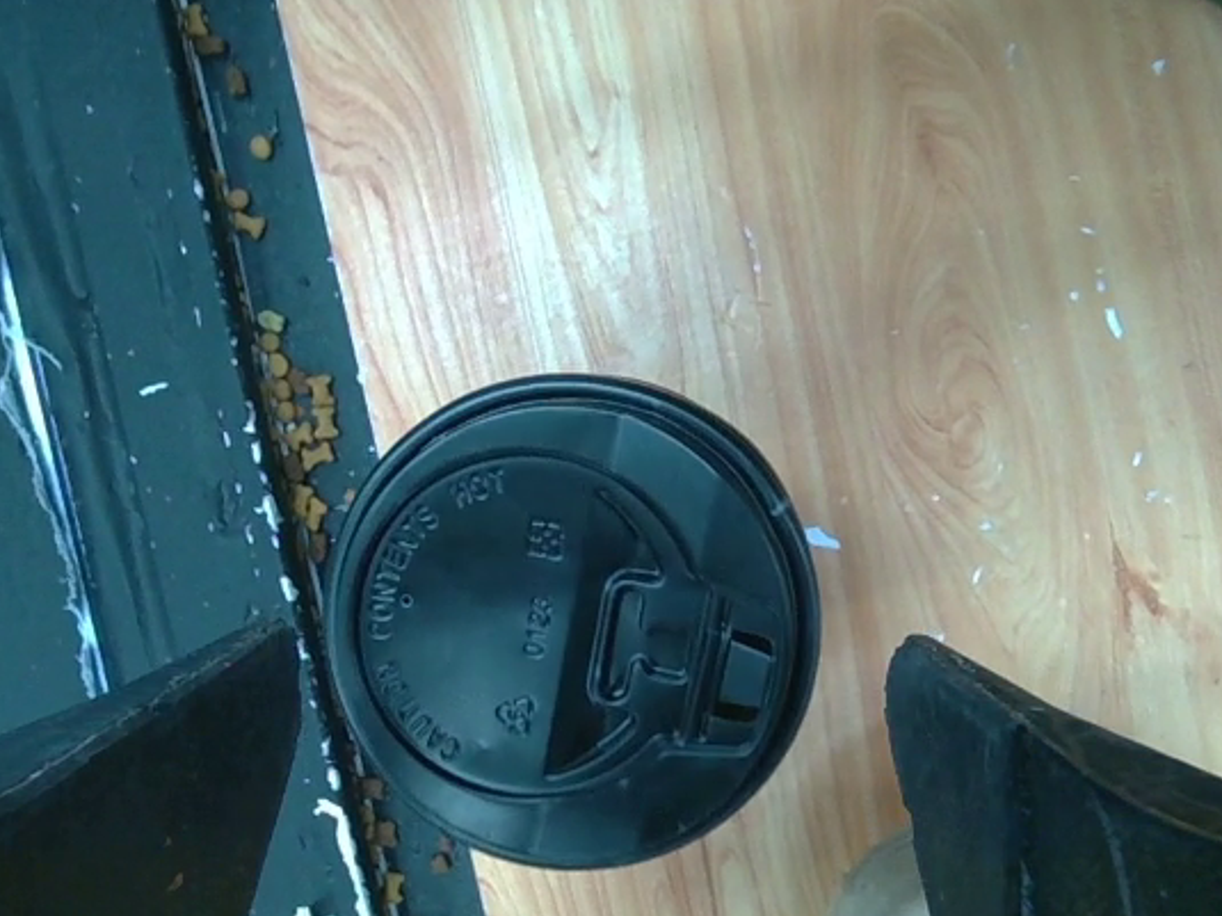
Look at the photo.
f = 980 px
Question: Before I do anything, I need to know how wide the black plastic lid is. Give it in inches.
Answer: About 3.3 in across.

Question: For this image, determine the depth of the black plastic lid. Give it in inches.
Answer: Around 6.5 in.

